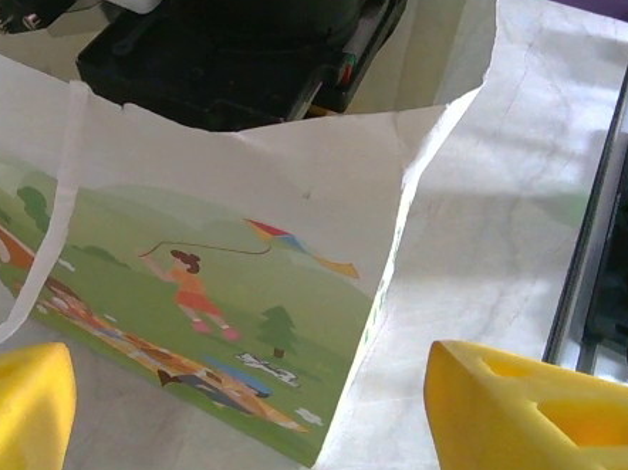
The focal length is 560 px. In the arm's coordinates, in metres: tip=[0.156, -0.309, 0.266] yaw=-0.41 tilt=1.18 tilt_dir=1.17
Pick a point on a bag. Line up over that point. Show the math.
Bag: at (223, 244)
Where the gripper would land: below the image
Error right in the image ≈ -0.006 m
Error up in the image ≈ 0.047 m
Image right, in the arm's axes = (cos(yaw), sin(yaw)) = (cos(-0.41), sin(-0.41)) = (0.917, -0.399)
Image up, in the arm's axes = (-sin(yaw), cos(yaw)) = (0.399, 0.917)
Move = error right · image right + error up · image up = -0.006 · (0.917, -0.399) + 0.047 · (0.399, 0.917) = (0.013, 0.045) m
Target = tip + move = (0.156, -0.309) + (0.013, 0.045) = (0.169, -0.264) m
Distance to move = √(0.013² + 0.045²) = 0.047 m
Lined up to begin with (within 0.02 m)? 0.047 ≥ 0.02, so no
